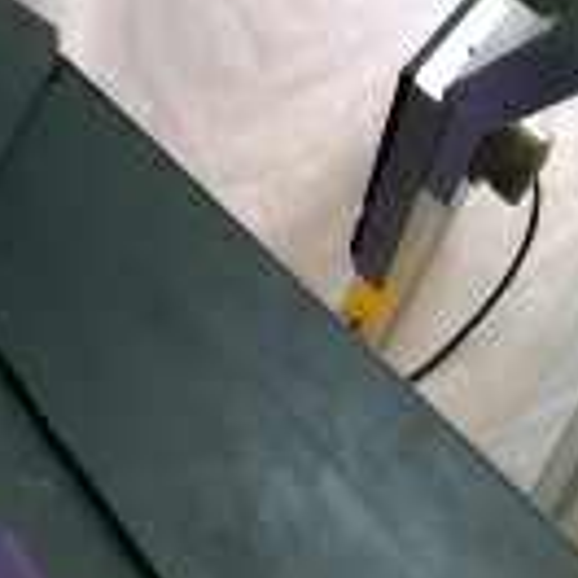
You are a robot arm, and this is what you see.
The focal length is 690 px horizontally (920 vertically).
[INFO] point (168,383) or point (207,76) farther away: Point (207,76).
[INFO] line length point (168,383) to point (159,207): 129 mm.
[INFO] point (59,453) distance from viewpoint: 454 mm.
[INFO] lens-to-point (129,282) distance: 517 mm.
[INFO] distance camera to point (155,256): 533 mm.
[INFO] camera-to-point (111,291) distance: 512 mm.
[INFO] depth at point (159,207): 559 mm.
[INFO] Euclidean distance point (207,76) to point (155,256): 253 mm.
